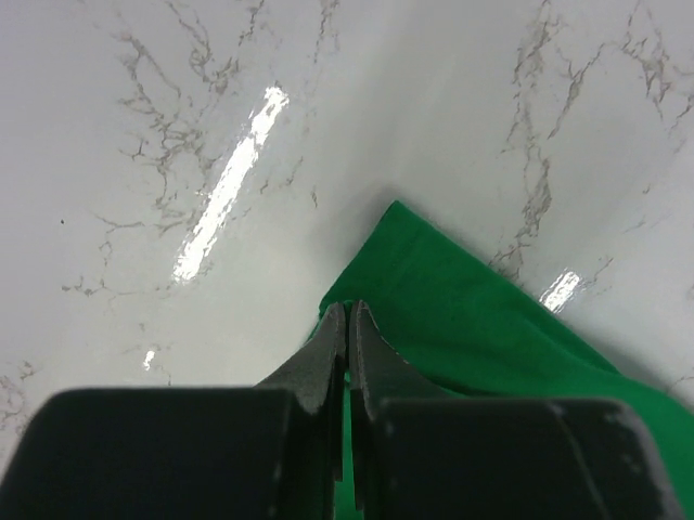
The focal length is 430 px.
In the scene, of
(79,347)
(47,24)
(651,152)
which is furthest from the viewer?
(79,347)

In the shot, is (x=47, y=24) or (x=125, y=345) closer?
(x=47, y=24)

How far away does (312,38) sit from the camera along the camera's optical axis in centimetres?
15.7

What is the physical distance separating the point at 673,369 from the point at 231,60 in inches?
10.43

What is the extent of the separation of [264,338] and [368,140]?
0.349 feet

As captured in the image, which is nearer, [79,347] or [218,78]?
[218,78]

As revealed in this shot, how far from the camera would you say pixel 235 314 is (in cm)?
20.2

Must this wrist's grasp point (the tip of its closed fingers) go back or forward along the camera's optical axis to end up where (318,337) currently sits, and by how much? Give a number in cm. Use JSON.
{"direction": "back", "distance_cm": 4.1}

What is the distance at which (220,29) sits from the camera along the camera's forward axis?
0.15 metres

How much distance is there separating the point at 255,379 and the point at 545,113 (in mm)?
182

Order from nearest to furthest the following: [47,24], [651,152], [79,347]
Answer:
1. [47,24]
2. [651,152]
3. [79,347]

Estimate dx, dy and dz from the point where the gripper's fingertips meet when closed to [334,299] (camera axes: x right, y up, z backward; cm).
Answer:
(-0.7, 0.1, -5.1)

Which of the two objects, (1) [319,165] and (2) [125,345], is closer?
(1) [319,165]

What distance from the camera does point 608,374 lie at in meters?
0.22

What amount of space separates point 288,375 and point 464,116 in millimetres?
131

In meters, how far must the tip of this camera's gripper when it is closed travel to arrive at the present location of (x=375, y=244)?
0.05

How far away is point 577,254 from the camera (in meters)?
0.20

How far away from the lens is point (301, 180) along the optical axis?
178 mm

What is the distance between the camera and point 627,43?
16.1 centimetres

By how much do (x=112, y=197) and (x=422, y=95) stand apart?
0.441 ft

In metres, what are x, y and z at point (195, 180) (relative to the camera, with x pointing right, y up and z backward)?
(-0.065, 0.034, -0.176)

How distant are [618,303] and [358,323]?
0.16 meters

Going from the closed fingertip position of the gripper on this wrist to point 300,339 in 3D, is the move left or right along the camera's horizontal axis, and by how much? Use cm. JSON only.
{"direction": "left", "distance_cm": 2.4}

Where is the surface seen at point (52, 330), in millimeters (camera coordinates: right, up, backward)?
(-144, -33, -201)

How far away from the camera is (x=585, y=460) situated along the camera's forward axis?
0.099 feet

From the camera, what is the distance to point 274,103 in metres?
0.17

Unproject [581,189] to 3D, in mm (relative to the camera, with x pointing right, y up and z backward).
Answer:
(100, 32, -184)
